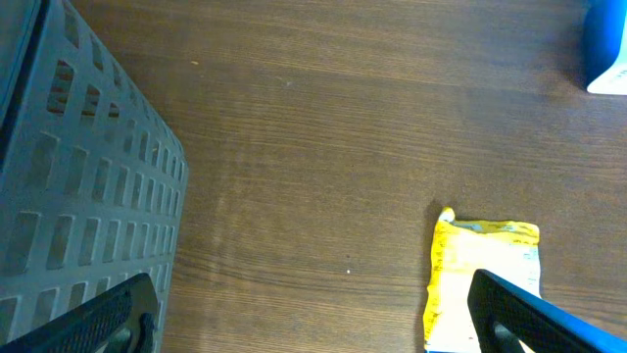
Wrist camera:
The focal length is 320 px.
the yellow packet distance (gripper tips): 307 mm
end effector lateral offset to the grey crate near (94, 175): Left 135 mm
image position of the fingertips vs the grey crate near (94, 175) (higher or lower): Lower
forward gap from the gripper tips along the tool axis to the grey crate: 104 mm
